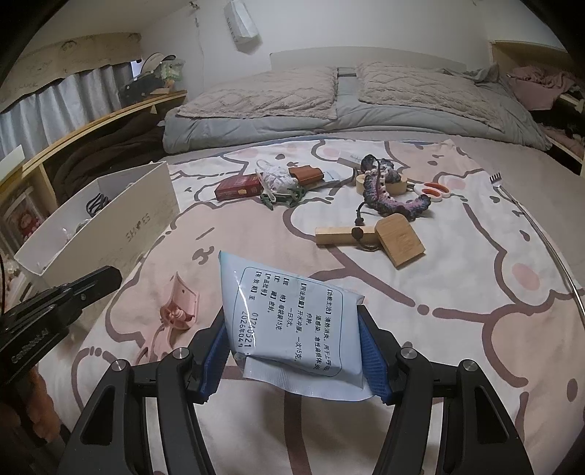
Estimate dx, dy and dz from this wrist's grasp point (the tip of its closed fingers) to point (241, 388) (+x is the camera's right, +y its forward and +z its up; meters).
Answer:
(-0.039, 0.010, -0.063)

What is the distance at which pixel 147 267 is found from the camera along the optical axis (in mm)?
269

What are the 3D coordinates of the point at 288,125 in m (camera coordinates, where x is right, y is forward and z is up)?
(-0.022, 0.750, 0.473)

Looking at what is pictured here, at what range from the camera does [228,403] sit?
0.428 ft

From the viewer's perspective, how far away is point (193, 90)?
101.5cm

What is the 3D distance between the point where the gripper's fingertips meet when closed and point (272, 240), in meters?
0.158

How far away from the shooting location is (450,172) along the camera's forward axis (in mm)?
364

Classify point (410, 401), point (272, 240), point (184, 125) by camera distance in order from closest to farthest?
point (410, 401) < point (272, 240) < point (184, 125)

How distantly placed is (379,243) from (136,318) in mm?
293

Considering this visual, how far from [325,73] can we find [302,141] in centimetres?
61.2

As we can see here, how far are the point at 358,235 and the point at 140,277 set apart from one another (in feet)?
0.939

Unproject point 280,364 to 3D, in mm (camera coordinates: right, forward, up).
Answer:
(-6, 82, -45)

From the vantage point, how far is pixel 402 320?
0.170 metres

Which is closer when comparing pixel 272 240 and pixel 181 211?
pixel 272 240

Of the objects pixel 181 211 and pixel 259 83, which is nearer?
pixel 181 211

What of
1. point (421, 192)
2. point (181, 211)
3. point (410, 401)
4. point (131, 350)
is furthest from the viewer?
point (181, 211)

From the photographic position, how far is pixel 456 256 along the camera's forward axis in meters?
0.210

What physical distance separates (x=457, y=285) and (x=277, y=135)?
2.551ft

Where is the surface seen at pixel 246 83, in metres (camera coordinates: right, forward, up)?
(-0.217, 0.802, 0.764)

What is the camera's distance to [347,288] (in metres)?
0.208

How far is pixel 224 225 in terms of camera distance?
327mm

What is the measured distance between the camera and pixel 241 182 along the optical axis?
0.390 meters

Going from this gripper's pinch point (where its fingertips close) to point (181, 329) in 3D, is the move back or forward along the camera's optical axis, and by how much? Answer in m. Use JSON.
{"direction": "forward", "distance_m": 0.059}

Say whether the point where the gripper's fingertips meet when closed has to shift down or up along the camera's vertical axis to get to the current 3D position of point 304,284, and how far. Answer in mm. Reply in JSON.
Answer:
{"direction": "up", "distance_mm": 20}

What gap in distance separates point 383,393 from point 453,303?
157 mm

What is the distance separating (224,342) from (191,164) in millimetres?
645

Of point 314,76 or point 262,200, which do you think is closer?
point 262,200
